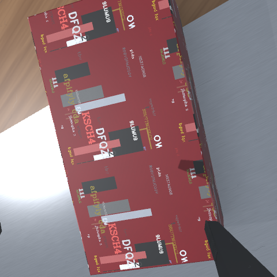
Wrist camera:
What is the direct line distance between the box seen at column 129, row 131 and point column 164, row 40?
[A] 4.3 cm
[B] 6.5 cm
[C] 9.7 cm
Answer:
B
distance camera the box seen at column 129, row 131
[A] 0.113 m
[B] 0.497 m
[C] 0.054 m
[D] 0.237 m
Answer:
D
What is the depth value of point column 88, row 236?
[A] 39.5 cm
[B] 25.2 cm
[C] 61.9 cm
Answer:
B
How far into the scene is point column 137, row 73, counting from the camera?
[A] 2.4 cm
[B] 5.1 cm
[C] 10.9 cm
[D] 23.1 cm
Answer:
D
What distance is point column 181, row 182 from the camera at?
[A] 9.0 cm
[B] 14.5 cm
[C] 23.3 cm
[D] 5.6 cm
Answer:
C
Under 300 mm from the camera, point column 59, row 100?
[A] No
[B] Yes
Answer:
B
